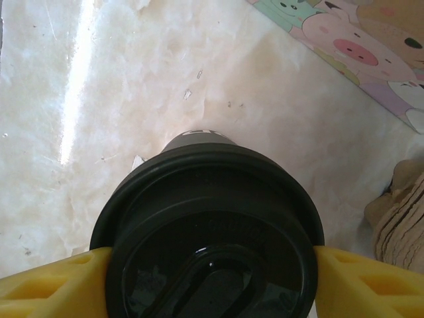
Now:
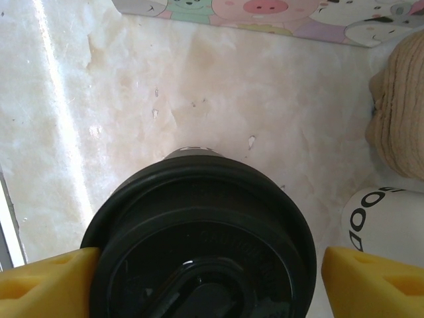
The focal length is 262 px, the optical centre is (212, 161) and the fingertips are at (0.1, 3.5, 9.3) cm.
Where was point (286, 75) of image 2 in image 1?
[331, 120]
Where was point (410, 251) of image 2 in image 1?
out of view
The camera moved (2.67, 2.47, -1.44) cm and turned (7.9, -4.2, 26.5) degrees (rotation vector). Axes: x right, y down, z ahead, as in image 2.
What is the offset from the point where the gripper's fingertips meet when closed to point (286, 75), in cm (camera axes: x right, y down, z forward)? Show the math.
Same point in image 1: (331, 120)
Lens distortion: small
Corrected for the turn = (331, 120) rotated by (-7.9, 4.2, -26.5) degrees = (328, 101)
Disparity in x = 328 − 286 = 42 px
Pixels from centre = 328 − 212 = 116 px
Depth = (focal length × move right − pixels from centre × move ahead) ÷ disparity = (262 × 2.67 − 116 × (-1.44)) ÷ 42 = (699.54 − (-167.04)) ÷ 42 = 866.58 ÷ 42 = 20.6 cm
Right of the camera ≈ 5.9 cm
Down from the camera ≈ -6.9 cm
Offset = (right, down, depth) − fingertips = (5.9, -6.9, 20.6) − (0.1, 3.5, 9.3) = (5.8, -10.4, 11.3) cm
Between the fingers? no
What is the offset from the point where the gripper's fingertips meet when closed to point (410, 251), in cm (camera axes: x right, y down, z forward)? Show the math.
Same point in image 1: out of view, so can't triangulate
Depth by eye ≈ 15.8 cm
Right of the camera ≈ 12.2 cm
Down from the camera ≈ 5.5 cm
Offset = (right, down, depth) − fingertips = (12.2, 5.5, 15.8) − (0.1, 3.5, 9.3) = (12.1, 2.0, 6.5) cm
Between the fingers? no
